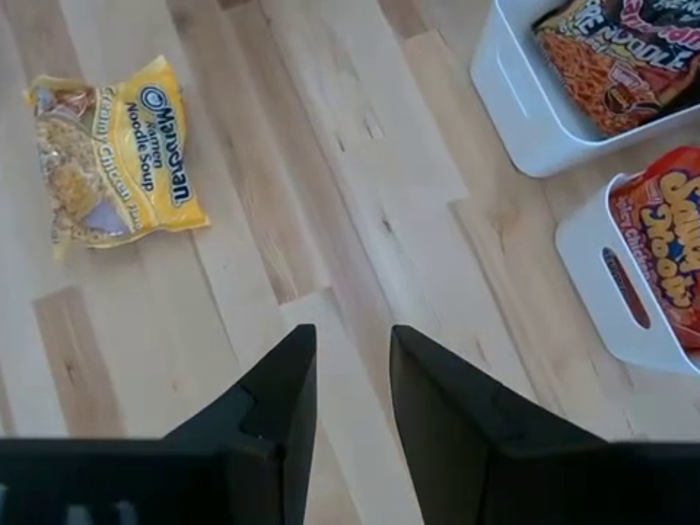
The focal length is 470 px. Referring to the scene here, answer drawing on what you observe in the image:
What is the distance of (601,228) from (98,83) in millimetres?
402

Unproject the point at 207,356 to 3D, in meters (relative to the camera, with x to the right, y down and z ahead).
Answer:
(-0.106, 0.070, 0.346)

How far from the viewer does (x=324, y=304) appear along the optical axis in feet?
1.181

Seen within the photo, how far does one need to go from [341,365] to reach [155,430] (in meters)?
0.144

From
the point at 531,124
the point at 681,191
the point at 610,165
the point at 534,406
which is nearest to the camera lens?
the point at 534,406

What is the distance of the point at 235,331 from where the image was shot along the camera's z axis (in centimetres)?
35.1

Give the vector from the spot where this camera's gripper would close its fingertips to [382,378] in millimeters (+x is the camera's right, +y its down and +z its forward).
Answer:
(21, 66, 242)

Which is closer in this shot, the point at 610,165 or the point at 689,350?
the point at 689,350

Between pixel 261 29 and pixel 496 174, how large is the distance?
0.765ft

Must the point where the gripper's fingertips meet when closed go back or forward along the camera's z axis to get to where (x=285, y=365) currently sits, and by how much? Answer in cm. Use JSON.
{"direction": "back", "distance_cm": 2.8}

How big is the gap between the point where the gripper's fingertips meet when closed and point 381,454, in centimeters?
26.1

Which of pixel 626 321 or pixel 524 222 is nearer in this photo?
pixel 626 321

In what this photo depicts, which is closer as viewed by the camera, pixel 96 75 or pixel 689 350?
pixel 689 350

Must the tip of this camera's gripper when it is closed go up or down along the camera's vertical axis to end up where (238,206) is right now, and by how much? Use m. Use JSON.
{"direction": "up", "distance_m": 0.063}

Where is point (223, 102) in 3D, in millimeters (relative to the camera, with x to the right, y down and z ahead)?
(-105, -133, 388)

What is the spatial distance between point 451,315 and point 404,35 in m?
0.241

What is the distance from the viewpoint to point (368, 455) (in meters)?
0.340

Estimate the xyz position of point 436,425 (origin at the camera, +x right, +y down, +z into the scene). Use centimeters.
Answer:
(1.4, 2.6, 7.7)

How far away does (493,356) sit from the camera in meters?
0.361

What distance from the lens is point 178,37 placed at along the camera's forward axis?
15.67 inches

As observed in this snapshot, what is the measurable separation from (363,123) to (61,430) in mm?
330

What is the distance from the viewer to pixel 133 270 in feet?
1.167

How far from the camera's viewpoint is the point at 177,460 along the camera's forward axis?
34mm

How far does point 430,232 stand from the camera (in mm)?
377

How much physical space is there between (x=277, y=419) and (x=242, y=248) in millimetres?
312

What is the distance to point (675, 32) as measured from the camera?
1.069 ft

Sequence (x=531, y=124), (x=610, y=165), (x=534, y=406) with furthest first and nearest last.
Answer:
1. (x=610, y=165)
2. (x=531, y=124)
3. (x=534, y=406)
